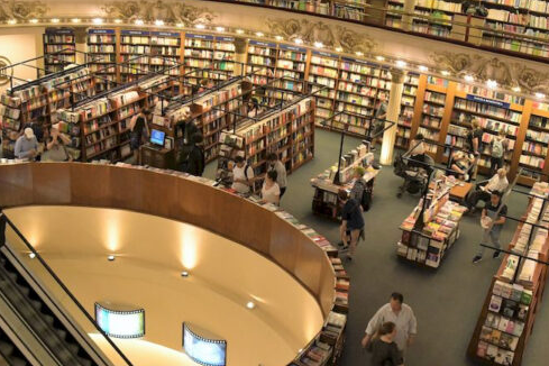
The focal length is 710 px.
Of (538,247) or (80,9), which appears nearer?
(538,247)

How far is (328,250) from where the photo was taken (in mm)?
10519

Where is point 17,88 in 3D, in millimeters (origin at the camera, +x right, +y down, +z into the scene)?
(-5506, -2032, 15029)

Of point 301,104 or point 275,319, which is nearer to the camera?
point 275,319

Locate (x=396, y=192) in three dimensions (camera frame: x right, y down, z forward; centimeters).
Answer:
(261, 20, 1507)

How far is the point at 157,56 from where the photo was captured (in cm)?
1881

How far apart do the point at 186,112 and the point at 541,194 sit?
7.19m

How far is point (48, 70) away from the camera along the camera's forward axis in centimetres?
1900

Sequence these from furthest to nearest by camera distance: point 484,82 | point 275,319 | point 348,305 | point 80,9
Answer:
point 80,9
point 484,82
point 275,319
point 348,305

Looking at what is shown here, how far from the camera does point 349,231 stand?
11.9 metres

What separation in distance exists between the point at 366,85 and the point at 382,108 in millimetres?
1319

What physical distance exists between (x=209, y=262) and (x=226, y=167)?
1.95 m

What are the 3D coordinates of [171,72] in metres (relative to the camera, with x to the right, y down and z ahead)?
(-2.85, -3.05, 19.38)

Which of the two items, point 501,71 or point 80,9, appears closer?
point 501,71

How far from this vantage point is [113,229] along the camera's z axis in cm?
1342

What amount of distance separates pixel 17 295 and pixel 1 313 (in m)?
0.48

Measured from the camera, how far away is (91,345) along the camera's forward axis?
11354mm

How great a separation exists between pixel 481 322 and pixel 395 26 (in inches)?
306

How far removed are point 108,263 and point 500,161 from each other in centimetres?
862

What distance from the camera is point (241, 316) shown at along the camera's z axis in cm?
1269

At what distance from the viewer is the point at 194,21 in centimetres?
1746

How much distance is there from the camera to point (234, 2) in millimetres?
16940

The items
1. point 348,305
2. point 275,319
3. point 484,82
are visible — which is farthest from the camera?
point 484,82
